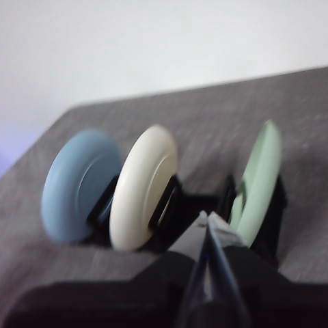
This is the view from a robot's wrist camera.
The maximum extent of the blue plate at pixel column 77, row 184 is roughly 18.4cm.
